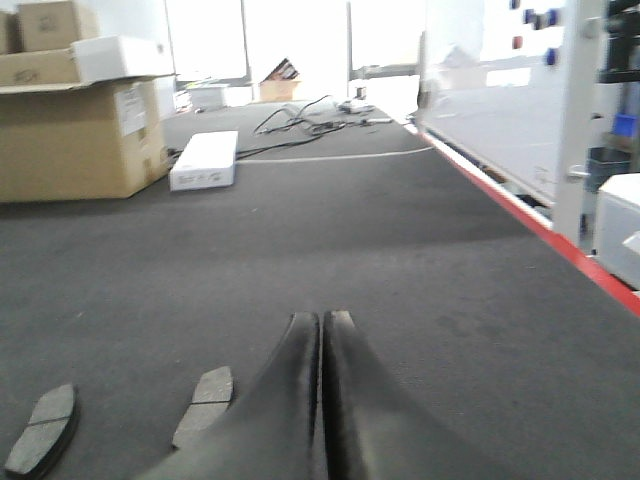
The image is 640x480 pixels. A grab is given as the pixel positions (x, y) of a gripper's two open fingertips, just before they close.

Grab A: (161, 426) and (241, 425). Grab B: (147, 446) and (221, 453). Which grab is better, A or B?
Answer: A

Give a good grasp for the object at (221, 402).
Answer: [[181, 405], [244, 408]]

